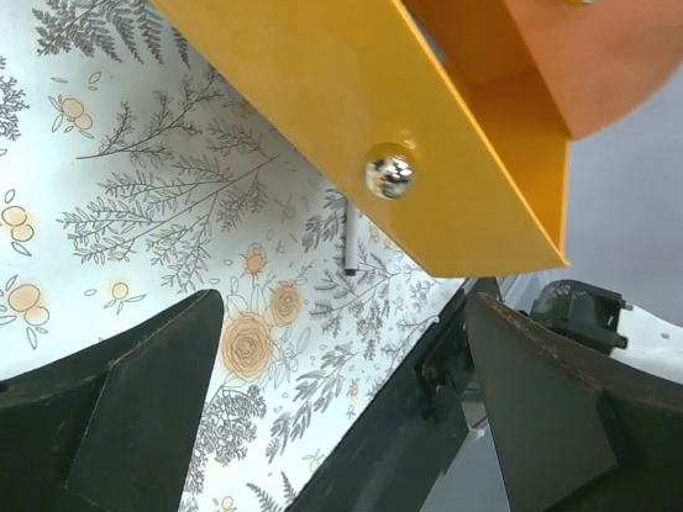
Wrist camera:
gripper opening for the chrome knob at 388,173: 20 mm.
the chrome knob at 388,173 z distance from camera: 195 mm.
